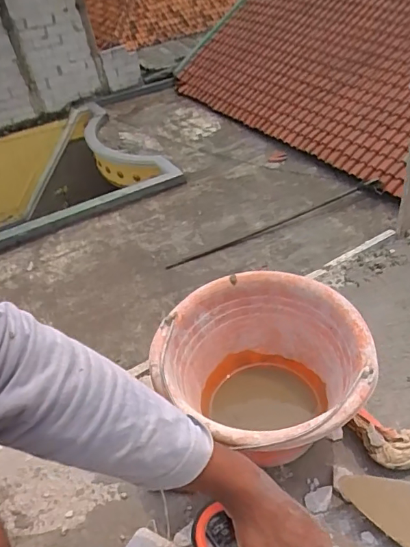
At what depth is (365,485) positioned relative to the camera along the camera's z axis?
513 mm

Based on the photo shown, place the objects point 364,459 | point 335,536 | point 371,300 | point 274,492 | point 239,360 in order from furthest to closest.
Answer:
point 371,300
point 239,360
point 364,459
point 335,536
point 274,492

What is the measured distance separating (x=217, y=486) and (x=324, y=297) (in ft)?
0.942

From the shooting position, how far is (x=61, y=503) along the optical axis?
0.587m

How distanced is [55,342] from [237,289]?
1.050ft

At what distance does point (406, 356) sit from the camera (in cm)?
68.7

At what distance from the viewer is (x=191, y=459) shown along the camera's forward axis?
1.220ft

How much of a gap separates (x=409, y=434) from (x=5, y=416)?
0.484m

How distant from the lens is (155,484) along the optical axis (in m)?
0.392

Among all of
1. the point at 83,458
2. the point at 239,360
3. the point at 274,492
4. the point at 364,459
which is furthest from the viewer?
the point at 239,360

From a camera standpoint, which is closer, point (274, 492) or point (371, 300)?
point (274, 492)

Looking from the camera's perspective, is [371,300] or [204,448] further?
[371,300]

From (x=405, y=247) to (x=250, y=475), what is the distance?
64.5 cm

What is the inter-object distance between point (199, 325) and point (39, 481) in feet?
0.963

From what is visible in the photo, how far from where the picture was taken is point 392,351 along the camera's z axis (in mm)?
693

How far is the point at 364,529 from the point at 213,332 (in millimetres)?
304

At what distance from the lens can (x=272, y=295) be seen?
2.081ft

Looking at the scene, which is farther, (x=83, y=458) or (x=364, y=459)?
(x=364, y=459)

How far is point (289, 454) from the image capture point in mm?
590

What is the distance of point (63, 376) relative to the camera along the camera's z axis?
341 mm

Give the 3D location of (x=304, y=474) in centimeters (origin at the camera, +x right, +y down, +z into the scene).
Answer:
(12.8, 25.9, 57.5)

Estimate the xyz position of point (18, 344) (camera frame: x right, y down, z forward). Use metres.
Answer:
(-0.132, 0.051, 0.336)

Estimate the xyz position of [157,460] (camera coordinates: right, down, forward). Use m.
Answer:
(-0.038, 0.150, 0.365)
